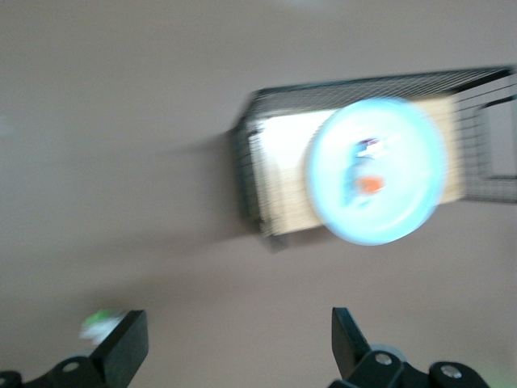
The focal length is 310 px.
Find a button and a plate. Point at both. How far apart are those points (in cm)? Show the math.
Button: at (371, 185), depth ≈ 40.4 cm
Plate: at (403, 202), depth ≈ 41.7 cm
Difference across the image ≈ 5.2 cm
Depth difference = 41.7 - 40.4 = 1.3 cm
Total distance = √(difference across the image² + depth difference²) = √(5.2² + 1.3²) = 5.4 cm
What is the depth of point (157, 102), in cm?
50.9
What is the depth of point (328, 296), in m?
0.596
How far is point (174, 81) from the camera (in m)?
0.510
